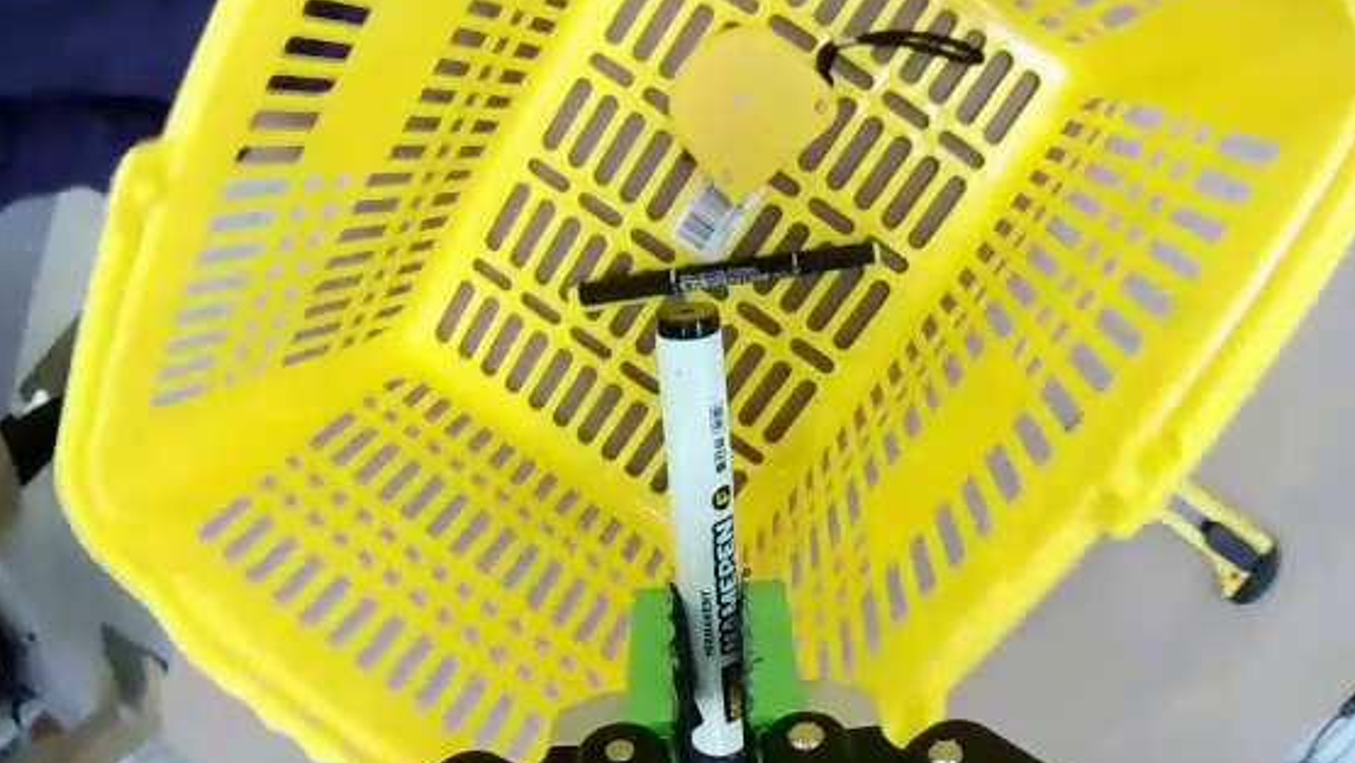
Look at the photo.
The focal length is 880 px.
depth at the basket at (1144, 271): 20.7 cm
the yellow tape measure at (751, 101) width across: 5.9 cm
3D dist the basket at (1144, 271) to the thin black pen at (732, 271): 18.4 cm
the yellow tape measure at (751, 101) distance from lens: 32.8 cm
